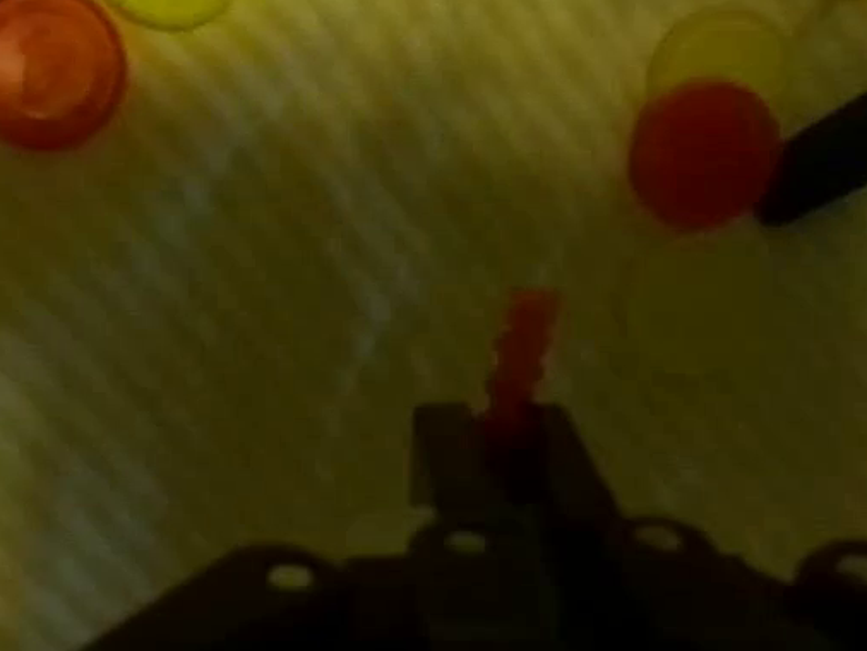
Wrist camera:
If a spotlight crossed the photo starting at the left edge, would it light the red disc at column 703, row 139 after or before lighting the centre? after
Mirror this picture across its vertical midline: is the red disc now left or right of centre? left
